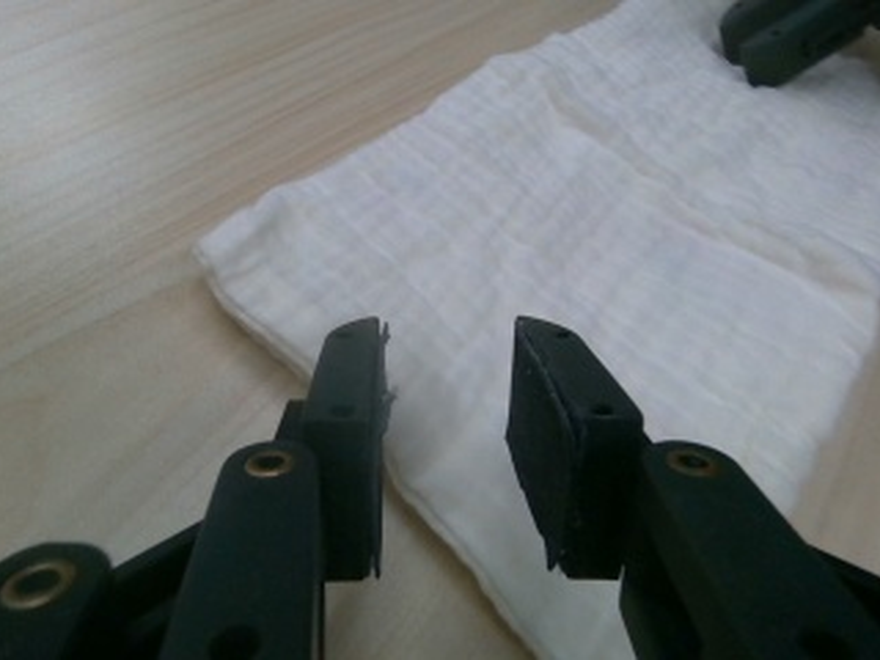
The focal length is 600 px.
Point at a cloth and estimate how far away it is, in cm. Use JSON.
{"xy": [636, 199], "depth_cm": 19.5}
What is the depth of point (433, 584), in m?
0.120
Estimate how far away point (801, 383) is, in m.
0.162
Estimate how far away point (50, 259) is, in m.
0.149
